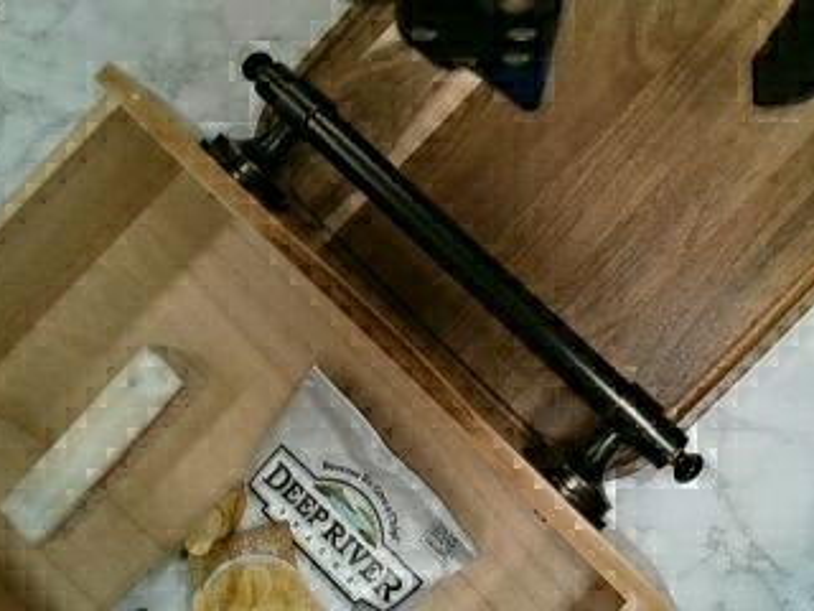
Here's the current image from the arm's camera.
A sideways reach starts at the small white block located at (90, 446) and ends at the black bar handle located at (466, 260). Which image direction is that, right or left?

right

With x growing to the right, is centre_x minus the dark tray located at (708, 217)'s x less than zero?

yes

Suppose the picture is rotated 270 degrees clockwise. Is the pale wood drawer located at (97, 294) then in the top or bottom half?

bottom

